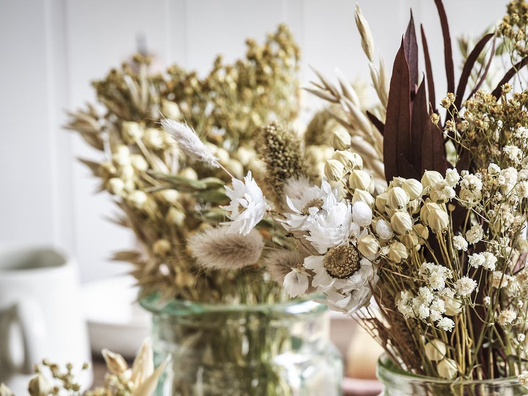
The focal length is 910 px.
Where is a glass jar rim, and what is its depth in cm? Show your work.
Pixel: (231, 307)
Edges: (140, 304), (327, 307)
Size in the image = sqrt((327 - 140)**2 + (307 - 304)**2) = 187 px
Real size ~ 10.4 cm
Distance from the camera = focal length * real size / size in the image = 910 * 10.4 / 187 = 50.6 cm
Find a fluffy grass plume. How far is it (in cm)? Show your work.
Pixel: (226, 249)
Edges: (189, 247), (262, 249)
Size in the image = sqrt((262 - 189)**2 + (249 - 247)**2) = 73 px
Real size ~ 3.2 cm
Distance from the camera = focal length * real size / size in the image = 910 * 3.2 / 73 = 39.9 cm
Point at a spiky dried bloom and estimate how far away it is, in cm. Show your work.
Pixel: (281, 159)
Edges: (278, 124), (283, 205)
Size in the image = sqrt((283 - 278)**2 + (205 - 124)**2) = 81 px
Real size ~ 3.7 cm
Distance from the camera = focal length * real size / size in the image = 910 * 3.7 / 81 = 41.6 cm
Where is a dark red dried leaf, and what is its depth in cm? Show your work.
Pixel: (398, 119)
Edges: (391, 179), (402, 42)
Size in the image = sqrt((402 - 391)**2 + (179 - 42)**2) = 137 px
Real size ~ 5.9 cm
Distance from the camera = focal length * real size / size in the image = 910 * 5.9 / 137 = 39.2 cm
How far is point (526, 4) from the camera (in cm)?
39.0
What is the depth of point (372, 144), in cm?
42.9
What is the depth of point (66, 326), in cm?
53.5
